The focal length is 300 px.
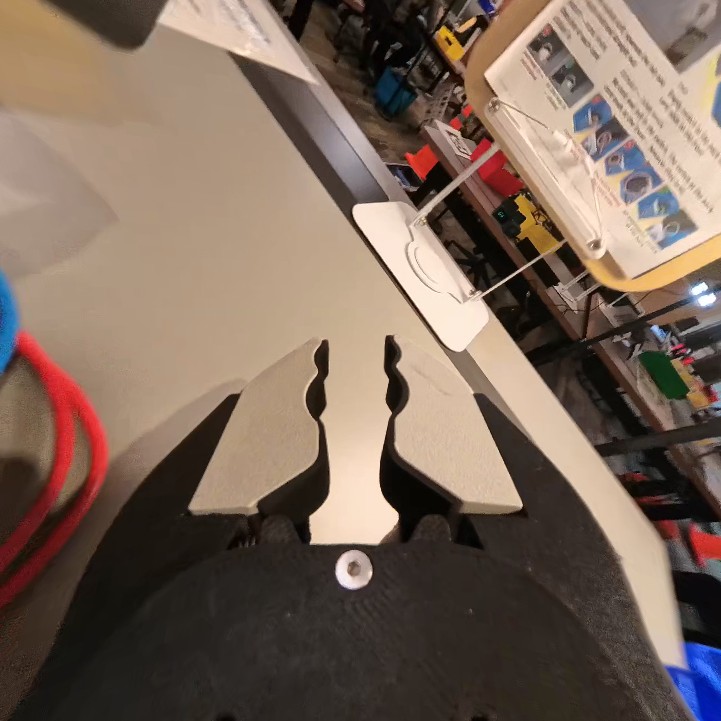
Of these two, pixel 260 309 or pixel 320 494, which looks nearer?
pixel 320 494

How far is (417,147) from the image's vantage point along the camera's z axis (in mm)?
3522

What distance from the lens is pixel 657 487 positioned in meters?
1.758

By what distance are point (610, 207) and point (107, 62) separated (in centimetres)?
49.0

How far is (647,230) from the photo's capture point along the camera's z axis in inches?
12.31

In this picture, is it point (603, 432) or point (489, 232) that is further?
point (603, 432)

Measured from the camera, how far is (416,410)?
0.288ft

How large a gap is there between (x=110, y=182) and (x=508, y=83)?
15.84 inches

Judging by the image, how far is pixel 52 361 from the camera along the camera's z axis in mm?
150

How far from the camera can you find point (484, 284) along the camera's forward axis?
253.3 centimetres

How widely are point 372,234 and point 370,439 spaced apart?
0.844 ft

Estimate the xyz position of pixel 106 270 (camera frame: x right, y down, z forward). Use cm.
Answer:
(-15.4, -5.5, 18.3)

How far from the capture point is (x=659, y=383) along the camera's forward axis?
1.655 meters

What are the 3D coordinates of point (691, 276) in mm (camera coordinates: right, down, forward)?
(1998, -505, 1828)

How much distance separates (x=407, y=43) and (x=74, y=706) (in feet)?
14.468

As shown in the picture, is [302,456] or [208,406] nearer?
[302,456]

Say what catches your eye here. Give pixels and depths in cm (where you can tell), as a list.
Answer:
- blurred blue cord [6, 323]
- table [195, 234]: 23.1 cm

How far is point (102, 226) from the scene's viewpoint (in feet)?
0.633
